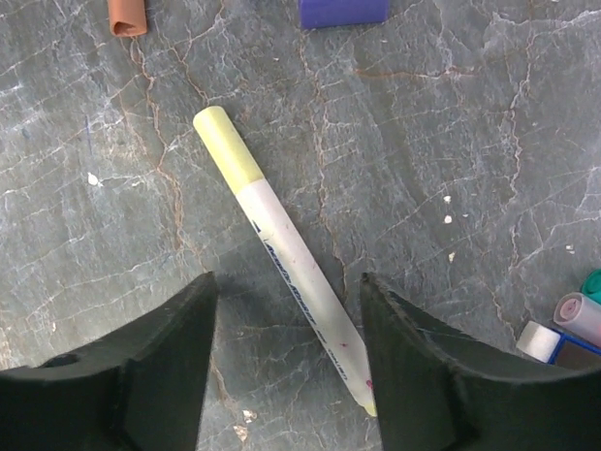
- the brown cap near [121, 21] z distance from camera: 14.5 centimeters
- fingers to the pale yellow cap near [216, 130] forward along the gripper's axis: 3.9 centimeters
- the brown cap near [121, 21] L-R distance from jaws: Left by 5.8 centimeters
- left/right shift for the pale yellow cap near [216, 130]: Left by 2.5 centimeters
